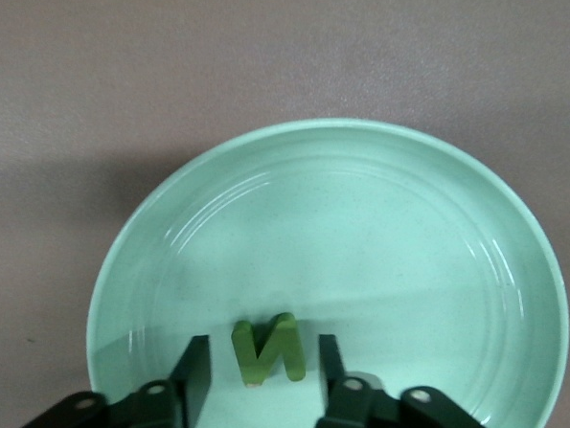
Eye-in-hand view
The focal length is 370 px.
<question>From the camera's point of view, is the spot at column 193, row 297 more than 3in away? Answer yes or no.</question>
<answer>Yes</answer>
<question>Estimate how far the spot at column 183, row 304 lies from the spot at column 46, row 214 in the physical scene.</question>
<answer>2.8in</answer>
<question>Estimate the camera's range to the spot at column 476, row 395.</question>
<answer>6.7in</answer>
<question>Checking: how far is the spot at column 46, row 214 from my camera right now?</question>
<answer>6.4in</answer>
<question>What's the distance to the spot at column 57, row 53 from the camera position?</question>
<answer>5.9in</answer>
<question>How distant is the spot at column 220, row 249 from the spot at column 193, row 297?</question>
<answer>1.0in</answer>
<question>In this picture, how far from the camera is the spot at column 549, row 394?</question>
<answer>6.0in</answer>
